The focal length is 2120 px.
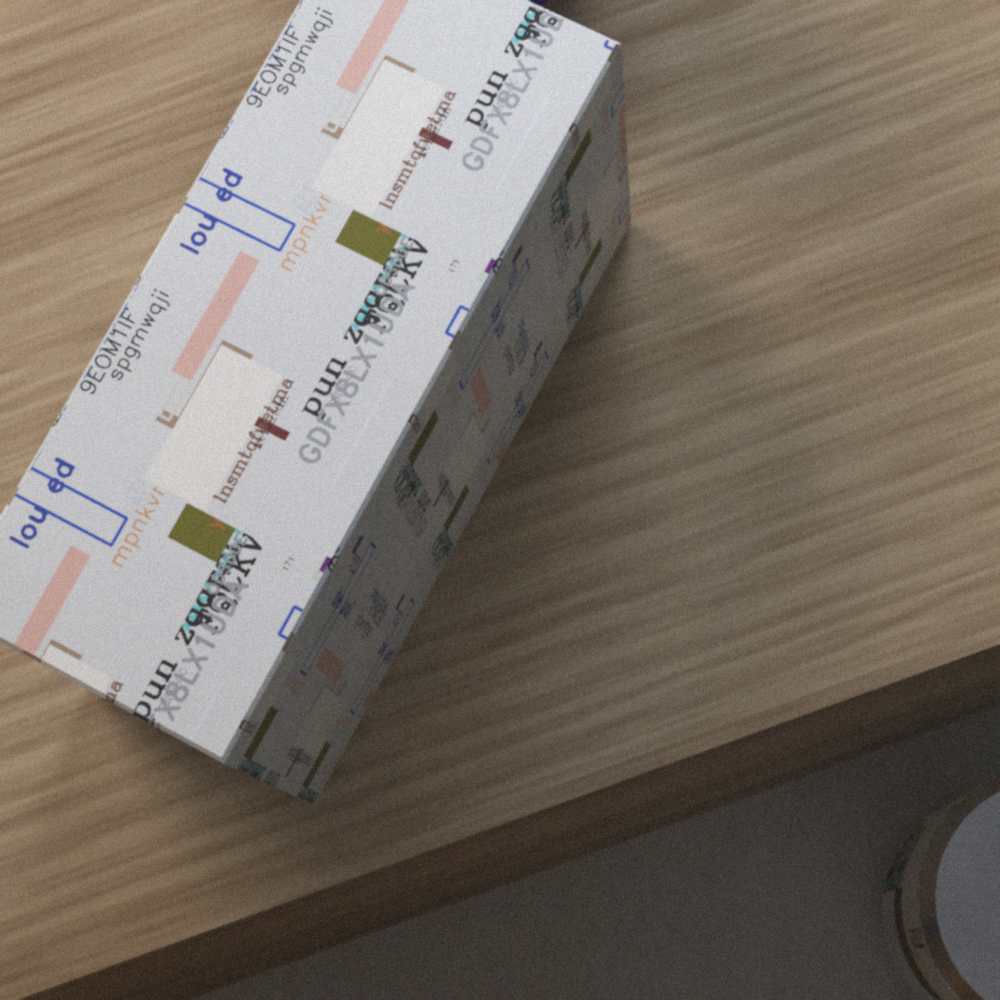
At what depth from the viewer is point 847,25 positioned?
0.511 meters

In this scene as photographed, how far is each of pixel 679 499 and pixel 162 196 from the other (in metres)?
0.147

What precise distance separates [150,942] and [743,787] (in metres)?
0.219

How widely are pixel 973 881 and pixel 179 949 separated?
21.4 cm

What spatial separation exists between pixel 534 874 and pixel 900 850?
0.384 feet

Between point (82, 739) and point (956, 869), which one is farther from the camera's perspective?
point (956, 869)

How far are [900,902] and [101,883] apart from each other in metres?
0.249

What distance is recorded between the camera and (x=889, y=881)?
2.152 ft

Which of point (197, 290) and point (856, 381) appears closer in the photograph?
point (197, 290)

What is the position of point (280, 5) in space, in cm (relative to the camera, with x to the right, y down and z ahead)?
(-5.4, -12.3, 52.4)

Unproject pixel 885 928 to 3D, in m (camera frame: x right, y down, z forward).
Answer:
(0.121, 0.134, 0.663)

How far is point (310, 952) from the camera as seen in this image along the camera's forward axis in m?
0.671

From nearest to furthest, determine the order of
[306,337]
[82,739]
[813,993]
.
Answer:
[306,337] → [82,739] → [813,993]

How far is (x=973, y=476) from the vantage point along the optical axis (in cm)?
48.5

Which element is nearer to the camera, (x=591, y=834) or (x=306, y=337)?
(x=306, y=337)

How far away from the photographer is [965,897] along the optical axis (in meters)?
0.566

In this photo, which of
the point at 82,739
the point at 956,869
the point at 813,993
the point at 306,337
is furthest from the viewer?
the point at 813,993

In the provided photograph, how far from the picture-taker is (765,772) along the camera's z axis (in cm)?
60.6

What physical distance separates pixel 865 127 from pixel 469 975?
31.4 centimetres

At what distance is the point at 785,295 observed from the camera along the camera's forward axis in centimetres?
49.8

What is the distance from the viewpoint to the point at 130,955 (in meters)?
0.477

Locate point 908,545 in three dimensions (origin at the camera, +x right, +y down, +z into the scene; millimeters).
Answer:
(93, 10, 483)

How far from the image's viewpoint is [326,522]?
1.281 ft
